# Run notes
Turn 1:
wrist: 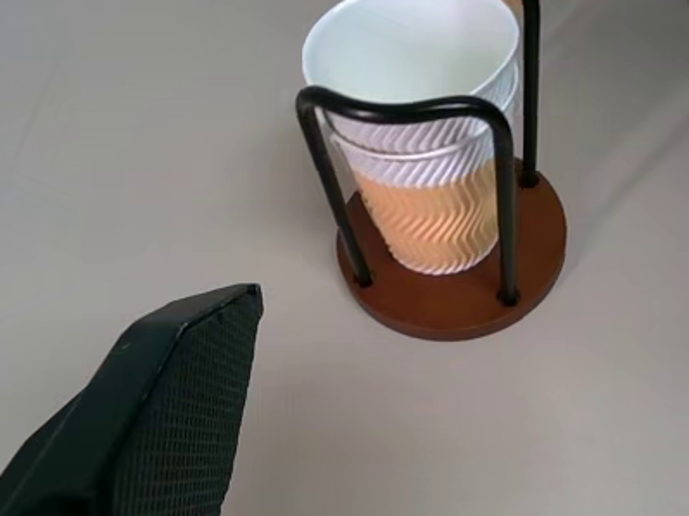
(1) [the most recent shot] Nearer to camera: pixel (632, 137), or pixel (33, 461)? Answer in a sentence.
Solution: In the comparison between pixel (632, 137) and pixel (33, 461), the closer to the camera is pixel (33, 461).
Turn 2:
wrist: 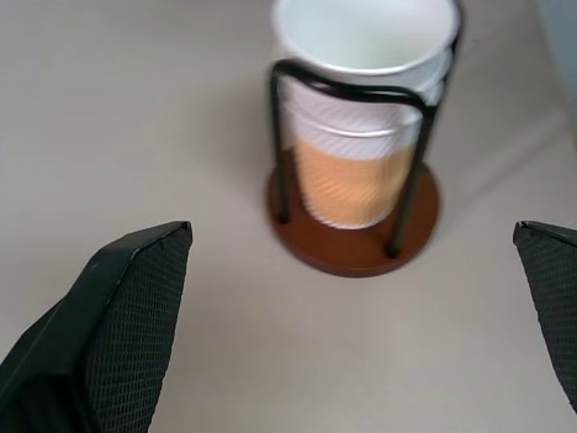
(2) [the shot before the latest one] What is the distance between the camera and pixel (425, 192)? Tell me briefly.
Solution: The camera sees pixel (425, 192) at a depth of 23.9 cm.
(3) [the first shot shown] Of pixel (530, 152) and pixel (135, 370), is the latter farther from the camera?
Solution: No.
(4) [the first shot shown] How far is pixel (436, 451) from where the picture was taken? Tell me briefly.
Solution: Pixel (436, 451) has a depth from the camera of 26.4 cm.
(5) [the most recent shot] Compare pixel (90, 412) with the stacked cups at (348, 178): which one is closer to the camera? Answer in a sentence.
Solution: When pixel (90, 412) and the stacked cups at (348, 178) are compared by distance to the camera, the closer is pixel (90, 412).
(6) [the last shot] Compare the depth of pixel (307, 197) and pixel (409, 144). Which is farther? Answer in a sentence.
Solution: Out of pixel (307, 197) and pixel (409, 144), the one further from the camera is pixel (307, 197).
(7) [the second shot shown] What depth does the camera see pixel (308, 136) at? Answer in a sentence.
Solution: From where the picture was taken, pixel (308, 136) is about 22.0 cm away.
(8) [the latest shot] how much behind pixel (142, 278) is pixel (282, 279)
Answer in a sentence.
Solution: With pixel (142, 278) set to zero depth, pixel (282, 279) sits at 19.7 cm.
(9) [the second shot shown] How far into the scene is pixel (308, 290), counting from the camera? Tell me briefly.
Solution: Pixel (308, 290) sits 26.9 cm from the camera.
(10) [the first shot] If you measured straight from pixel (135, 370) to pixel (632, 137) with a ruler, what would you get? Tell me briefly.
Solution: The estimated distance from pixel (632, 137) to pixel (135, 370) is 30.8 cm.
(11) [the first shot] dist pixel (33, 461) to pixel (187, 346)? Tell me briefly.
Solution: The straight-line distance between pixel (33, 461) and pixel (187, 346) is 2.0 cm.
